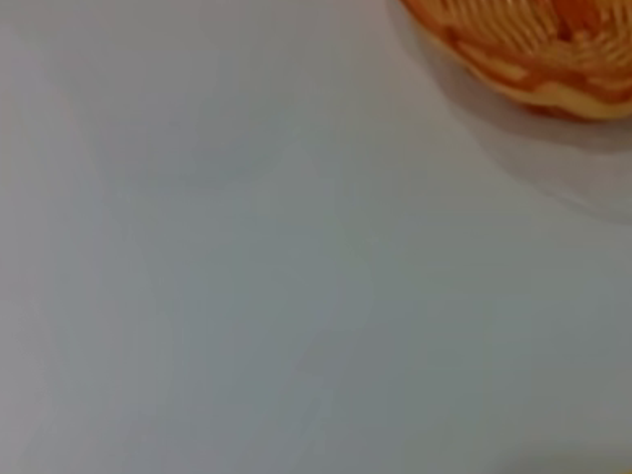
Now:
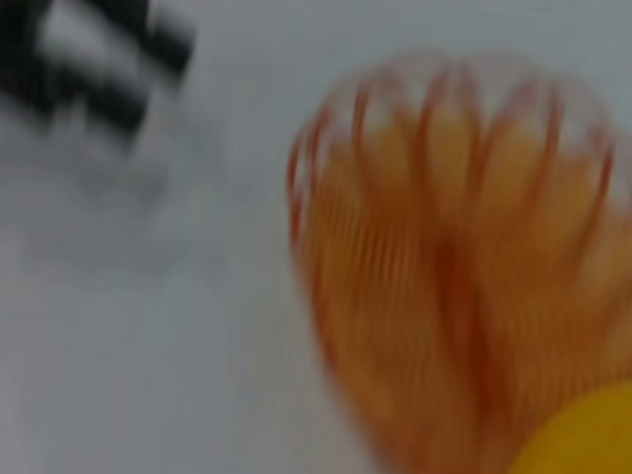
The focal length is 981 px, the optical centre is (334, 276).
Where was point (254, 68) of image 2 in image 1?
out of view
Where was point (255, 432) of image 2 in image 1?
[314, 44]
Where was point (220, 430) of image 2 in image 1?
[275, 46]
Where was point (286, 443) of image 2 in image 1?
[349, 52]
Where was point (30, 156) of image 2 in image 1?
out of view
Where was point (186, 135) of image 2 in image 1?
out of view
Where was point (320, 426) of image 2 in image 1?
[385, 31]
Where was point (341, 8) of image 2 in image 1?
out of view
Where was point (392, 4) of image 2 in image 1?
out of view
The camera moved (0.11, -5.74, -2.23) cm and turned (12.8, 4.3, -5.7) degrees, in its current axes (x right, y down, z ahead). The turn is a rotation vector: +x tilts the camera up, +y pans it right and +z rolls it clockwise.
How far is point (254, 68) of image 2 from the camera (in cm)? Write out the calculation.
In image 1: out of view, so can't triangulate
Depth by eye ≈ 47.4 cm
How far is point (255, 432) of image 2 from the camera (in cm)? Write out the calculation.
In image 1: (314, 44)
Lens distortion: small
Without the rotation = (314, 44) rotated by (-12.8, -4.3, 5.7) degrees = (253, 262)
Parallax in y = 262 - 432 = -170 px
Pixels from centre = 262 - 276 = -14 px
Depth = (focal length × move down - pixels from centre × move ahead) / parallax = (981 × (-5.74) - (-14) × (-2.23)) / (-170) = (-5630.94 - 31.22) / (-170) = -5662.16 / (-170) = 33.3 cm
